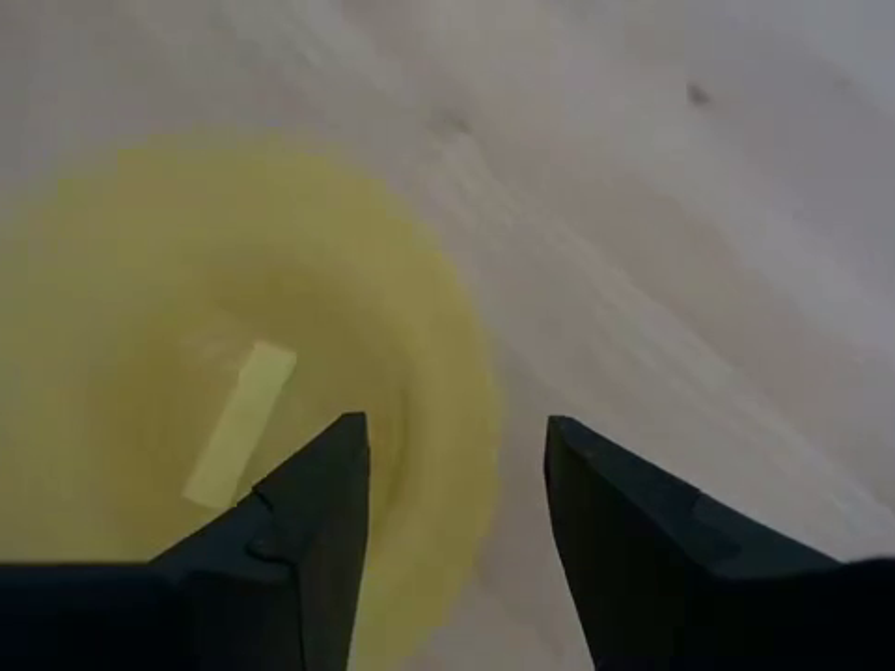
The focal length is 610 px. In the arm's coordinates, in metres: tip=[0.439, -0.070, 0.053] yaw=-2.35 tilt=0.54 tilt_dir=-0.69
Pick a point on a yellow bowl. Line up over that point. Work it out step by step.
Yellow bowl: at (191, 381)
Spot straight below the gripper: (440, 444)
Error right in the image ~ -0.067 m
Error up in the image ~ 0.017 m
Image right, in the arm's axes = (cos(yaw), sin(yaw)) = (cos(-2.35), sin(-2.35)) = (-0.703, -0.711)
Image up, in the arm's axes = (-sin(yaw), cos(yaw)) = (0.711, -0.703)
Move = error right * image right + error up * image up = -0.067 * (-0.703, -0.711) + 0.017 * (0.711, -0.703) = (0.059, 0.036) m
New position = tip + move = (0.439, -0.070) + (0.059, 0.036) = (0.498, -0.034) m
Distance to move = sqrt(0.059**2 + 0.036**2) = 0.069 m
Lined up before the move (within 0.02 m)? 0.069 >= 0.02, so no
